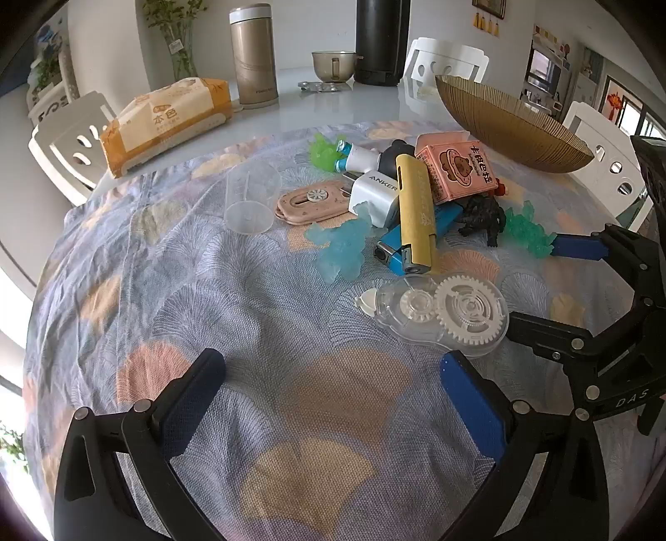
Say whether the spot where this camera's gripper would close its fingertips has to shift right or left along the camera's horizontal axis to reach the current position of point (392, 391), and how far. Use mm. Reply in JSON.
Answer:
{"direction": "right", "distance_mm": 28}

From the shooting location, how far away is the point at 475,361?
0.110 metres

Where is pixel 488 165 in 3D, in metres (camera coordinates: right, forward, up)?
(0.120, 0.153, 0.085)

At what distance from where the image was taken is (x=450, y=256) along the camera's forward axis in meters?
0.152

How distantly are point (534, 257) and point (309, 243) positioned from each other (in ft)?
0.565

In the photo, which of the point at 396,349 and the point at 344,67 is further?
the point at 344,67

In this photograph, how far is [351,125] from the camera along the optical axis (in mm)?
272

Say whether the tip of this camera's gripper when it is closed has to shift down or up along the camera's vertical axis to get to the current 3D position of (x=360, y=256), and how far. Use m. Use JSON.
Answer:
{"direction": "up", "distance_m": 0.046}

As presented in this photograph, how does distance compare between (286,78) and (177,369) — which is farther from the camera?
(286,78)

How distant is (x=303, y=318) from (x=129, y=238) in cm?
16.3

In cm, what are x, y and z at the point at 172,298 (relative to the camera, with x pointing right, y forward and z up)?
(-9.3, 13.1, -1.2)

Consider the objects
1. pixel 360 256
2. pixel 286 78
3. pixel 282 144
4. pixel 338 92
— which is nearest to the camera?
pixel 360 256

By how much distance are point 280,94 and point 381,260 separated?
46.5 cm

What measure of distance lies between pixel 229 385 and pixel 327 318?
0.058 m

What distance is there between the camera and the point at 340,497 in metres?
0.075

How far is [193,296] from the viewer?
132 mm

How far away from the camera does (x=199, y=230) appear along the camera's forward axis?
6.44 inches

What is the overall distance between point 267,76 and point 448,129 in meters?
0.302

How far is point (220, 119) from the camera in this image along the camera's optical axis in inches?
11.57

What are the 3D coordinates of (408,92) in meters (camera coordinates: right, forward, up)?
(0.179, 0.451, 0.423)

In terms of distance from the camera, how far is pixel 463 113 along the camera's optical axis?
9.28 inches

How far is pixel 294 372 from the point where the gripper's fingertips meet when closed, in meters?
0.028

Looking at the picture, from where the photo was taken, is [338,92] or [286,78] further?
[286,78]

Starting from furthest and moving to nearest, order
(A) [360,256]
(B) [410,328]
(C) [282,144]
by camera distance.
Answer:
(C) [282,144] → (A) [360,256] → (B) [410,328]

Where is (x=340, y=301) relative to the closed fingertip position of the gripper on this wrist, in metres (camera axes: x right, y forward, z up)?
(0.006, 0.002, 0.023)

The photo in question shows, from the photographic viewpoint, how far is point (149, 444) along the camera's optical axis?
0.045 meters

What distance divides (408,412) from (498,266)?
0.375ft
